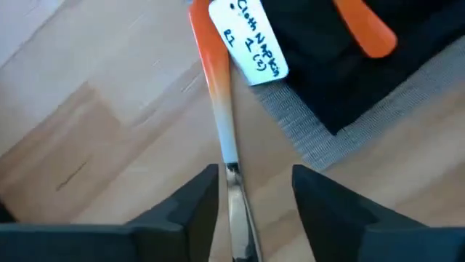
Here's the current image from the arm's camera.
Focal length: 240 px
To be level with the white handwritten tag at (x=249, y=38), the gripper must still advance 3.8cm.
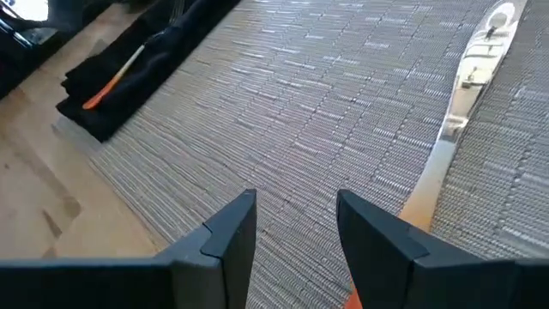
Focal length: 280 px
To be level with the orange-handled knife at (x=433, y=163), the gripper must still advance 3.2cm.
